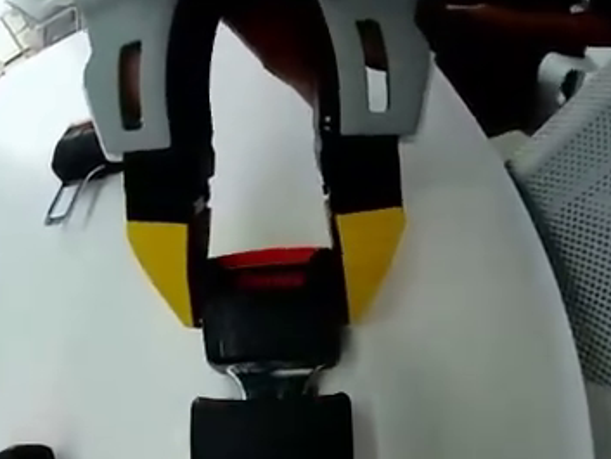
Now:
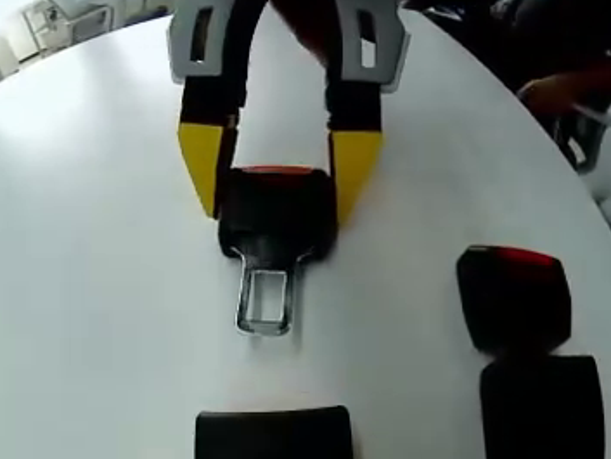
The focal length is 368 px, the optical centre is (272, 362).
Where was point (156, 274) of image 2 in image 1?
out of view
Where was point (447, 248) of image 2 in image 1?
hidden
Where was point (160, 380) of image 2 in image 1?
out of view
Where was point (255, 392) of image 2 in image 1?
[35, 433]
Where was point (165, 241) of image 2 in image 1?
[0, 302]
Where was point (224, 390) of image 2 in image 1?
[19, 431]
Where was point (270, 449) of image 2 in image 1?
out of view
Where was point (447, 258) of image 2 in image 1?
hidden
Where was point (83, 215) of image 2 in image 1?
out of view
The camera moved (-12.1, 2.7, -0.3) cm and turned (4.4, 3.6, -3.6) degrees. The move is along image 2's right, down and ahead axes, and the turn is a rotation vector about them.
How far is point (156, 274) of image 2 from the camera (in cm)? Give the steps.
Same point in image 1: out of view, so can't triangulate
Estimated depth ≈ 16.5 cm
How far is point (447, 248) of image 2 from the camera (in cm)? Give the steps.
Same point in image 1: hidden, so can't triangulate
Estimated depth ≈ 16.2 cm
